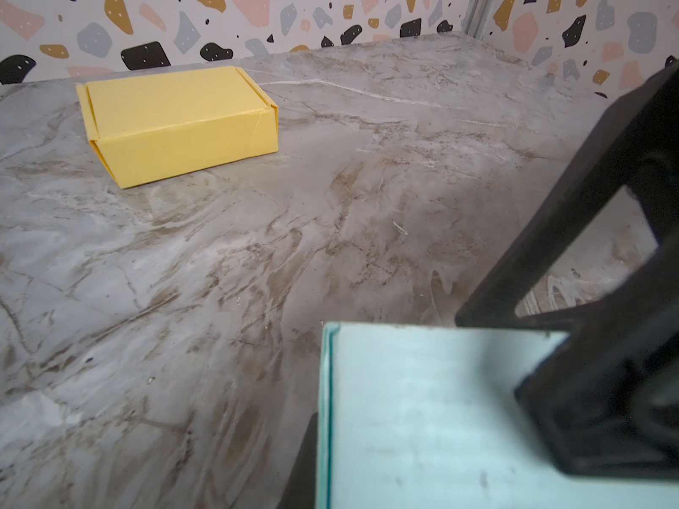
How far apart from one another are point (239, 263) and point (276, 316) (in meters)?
0.052

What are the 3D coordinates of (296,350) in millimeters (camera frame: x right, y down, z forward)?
(-27, 57, 176)

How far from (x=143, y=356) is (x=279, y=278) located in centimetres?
9.3

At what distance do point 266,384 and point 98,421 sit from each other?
8.6 centimetres

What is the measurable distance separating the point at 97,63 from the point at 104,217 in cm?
30.6

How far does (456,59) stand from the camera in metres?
0.537

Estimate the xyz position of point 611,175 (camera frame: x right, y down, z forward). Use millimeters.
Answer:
(68, -18, 75)

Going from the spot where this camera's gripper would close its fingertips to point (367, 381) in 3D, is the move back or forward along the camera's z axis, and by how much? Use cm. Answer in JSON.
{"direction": "back", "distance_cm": 3.4}

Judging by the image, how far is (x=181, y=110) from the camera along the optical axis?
255 mm

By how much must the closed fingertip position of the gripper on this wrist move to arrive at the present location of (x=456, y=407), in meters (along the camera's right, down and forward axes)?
(0.025, -0.027, -0.037)

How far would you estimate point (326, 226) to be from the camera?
0.805 ft

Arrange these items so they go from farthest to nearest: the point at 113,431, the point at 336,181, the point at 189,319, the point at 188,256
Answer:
the point at 336,181 > the point at 188,256 > the point at 189,319 > the point at 113,431

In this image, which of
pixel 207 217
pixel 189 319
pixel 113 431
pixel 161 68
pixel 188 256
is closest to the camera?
pixel 113 431

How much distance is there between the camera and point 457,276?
22.5 centimetres

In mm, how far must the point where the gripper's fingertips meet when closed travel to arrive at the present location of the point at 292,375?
80

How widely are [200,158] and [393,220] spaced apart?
18.5 cm

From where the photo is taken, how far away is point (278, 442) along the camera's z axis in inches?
5.70

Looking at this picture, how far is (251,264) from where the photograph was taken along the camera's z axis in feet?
0.700

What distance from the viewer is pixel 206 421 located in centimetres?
14.7

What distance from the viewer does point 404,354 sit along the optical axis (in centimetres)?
6.1

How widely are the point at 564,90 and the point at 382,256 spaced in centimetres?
49.6

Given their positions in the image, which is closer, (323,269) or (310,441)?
(310,441)

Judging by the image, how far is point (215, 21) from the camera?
0.438m

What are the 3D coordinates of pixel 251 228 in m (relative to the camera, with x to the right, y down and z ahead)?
(-0.073, -0.019, 0.235)

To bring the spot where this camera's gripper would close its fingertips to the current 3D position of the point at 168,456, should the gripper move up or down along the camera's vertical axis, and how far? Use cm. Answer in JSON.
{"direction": "down", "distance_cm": 3.9}

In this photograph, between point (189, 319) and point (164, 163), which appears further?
point (164, 163)

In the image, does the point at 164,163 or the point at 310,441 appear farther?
the point at 164,163
